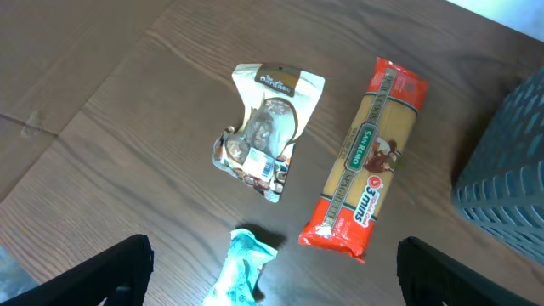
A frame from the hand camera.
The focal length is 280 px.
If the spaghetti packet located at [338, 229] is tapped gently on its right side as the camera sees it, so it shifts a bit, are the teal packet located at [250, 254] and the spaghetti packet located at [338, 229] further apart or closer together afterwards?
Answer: closer together
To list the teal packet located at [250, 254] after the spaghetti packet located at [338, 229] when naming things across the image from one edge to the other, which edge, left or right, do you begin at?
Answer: right
